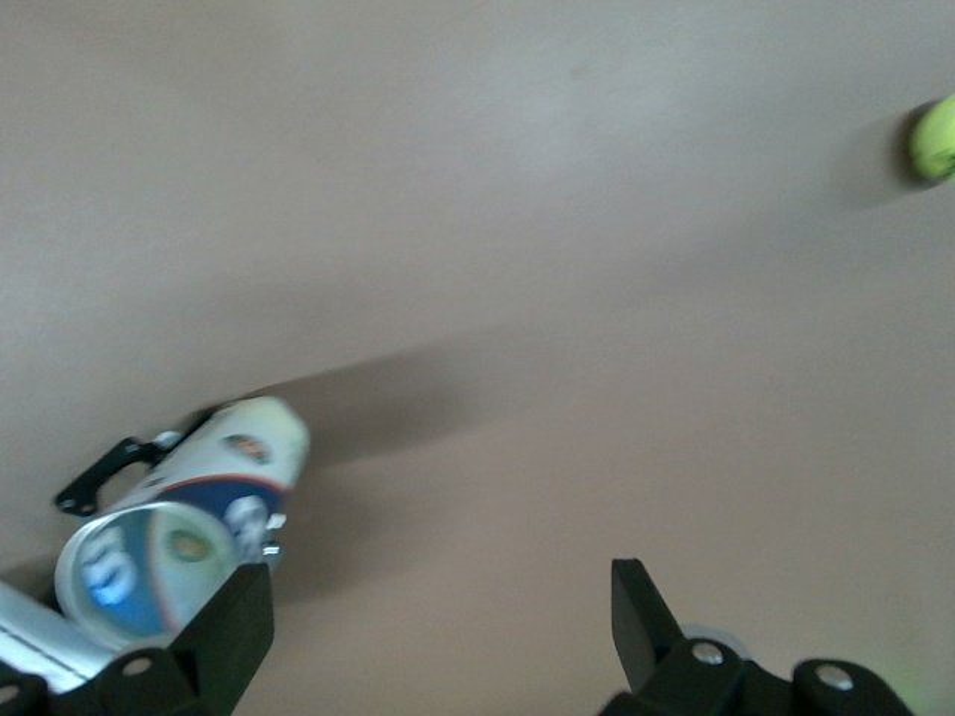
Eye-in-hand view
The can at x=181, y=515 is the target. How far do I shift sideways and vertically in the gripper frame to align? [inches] Left 5.4 inches, down 1.2 inches.
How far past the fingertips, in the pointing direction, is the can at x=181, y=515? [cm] 12.1 centimeters.
